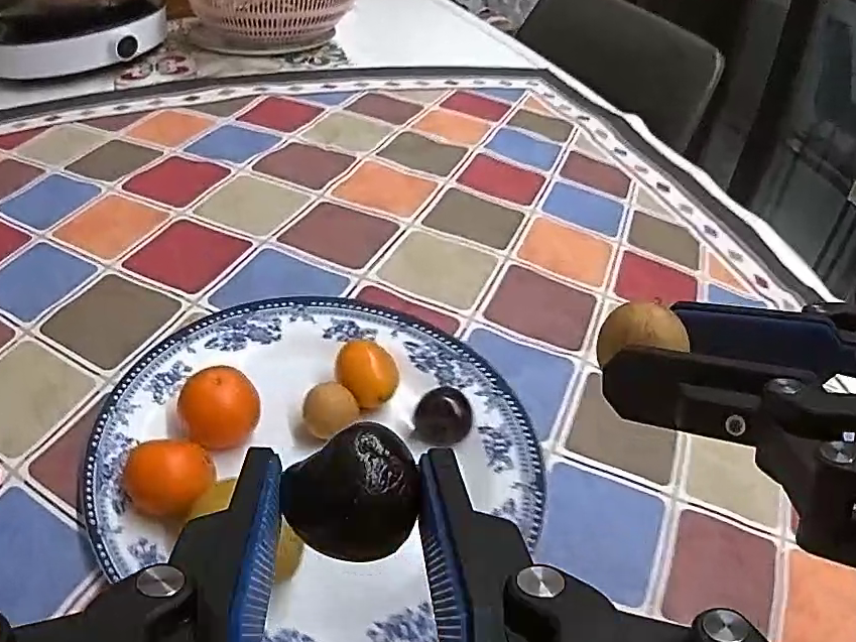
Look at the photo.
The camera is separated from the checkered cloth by 46.6 cm.
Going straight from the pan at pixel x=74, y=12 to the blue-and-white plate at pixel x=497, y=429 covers 65.0 cm.
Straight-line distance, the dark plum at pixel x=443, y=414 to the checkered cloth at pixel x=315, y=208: 22.5 cm.
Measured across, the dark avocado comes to 2.7 cm.
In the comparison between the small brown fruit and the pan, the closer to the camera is the small brown fruit.
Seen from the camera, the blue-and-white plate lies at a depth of 30.3 cm.
